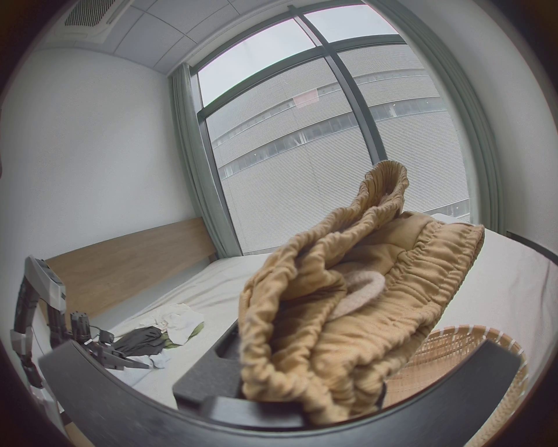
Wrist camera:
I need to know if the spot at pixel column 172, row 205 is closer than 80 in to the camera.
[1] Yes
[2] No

1

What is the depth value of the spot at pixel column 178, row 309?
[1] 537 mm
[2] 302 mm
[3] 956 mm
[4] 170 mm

1

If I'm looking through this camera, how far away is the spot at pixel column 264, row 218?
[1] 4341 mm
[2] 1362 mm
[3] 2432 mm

2

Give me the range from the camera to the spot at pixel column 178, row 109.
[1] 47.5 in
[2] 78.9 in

1

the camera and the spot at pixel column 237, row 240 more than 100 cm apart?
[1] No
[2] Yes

2

